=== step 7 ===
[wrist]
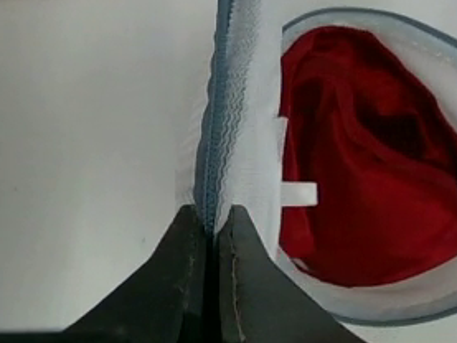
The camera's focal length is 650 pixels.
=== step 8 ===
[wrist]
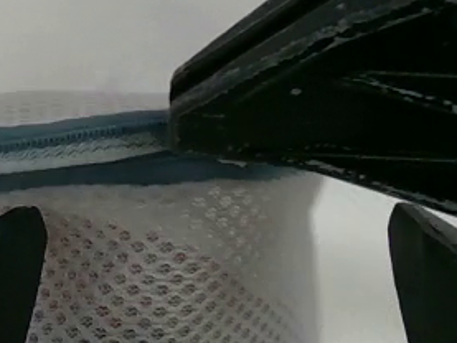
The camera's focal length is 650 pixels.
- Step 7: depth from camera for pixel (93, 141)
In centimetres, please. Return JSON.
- {"answer_cm": 41.4}
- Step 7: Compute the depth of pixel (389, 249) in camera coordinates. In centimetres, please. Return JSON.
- {"answer_cm": 30.8}
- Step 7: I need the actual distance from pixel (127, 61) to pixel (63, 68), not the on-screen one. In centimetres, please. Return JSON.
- {"answer_cm": 4.3}
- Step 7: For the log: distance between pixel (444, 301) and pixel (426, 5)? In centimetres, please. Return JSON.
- {"answer_cm": 27.6}
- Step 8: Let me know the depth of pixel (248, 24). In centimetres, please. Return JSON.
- {"answer_cm": 11.7}
